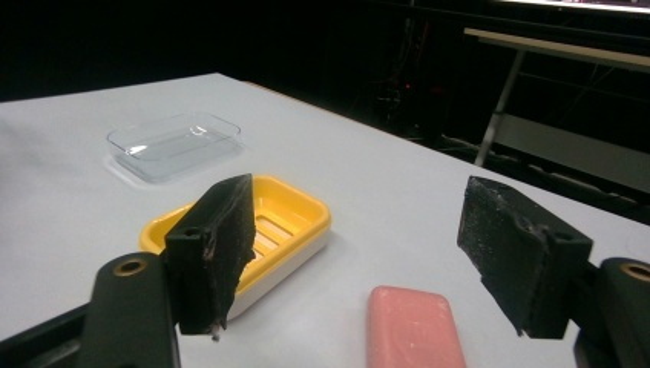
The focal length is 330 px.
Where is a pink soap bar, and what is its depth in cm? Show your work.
Pixel: (411, 327)
Opposite edges: (368, 326), (454, 326)
Apparent size = 454 - 368 = 86 px
Real size ≈ 5.1 cm
Distance from the camera = focal length · real size / apparent size = 330 · 5.1 / 86 = 19.6 cm
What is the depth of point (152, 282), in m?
0.06
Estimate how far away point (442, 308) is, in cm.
21.0
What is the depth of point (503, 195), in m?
0.09
